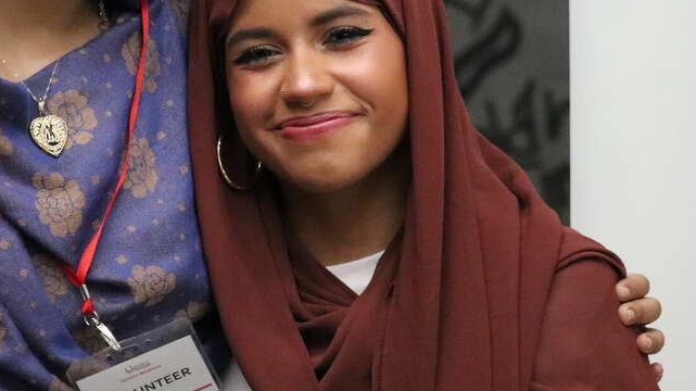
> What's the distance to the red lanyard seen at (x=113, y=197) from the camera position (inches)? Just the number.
45.2
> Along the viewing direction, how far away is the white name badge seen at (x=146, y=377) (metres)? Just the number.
1.130
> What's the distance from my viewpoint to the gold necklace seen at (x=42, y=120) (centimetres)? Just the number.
115.3
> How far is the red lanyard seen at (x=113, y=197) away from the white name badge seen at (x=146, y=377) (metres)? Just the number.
0.129
